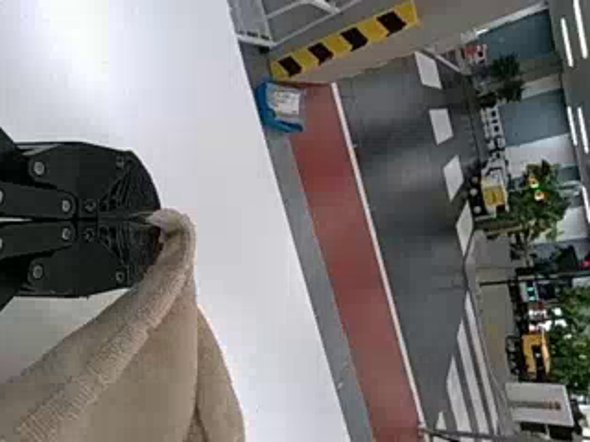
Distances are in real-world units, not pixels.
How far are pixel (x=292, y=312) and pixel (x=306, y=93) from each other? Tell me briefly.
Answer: Straight line: 225 cm.
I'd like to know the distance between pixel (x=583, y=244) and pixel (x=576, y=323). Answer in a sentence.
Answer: I'd say 184 cm.
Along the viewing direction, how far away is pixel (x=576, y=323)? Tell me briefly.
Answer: About 894 cm from the camera.
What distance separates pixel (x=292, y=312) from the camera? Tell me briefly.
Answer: About 51 cm from the camera.
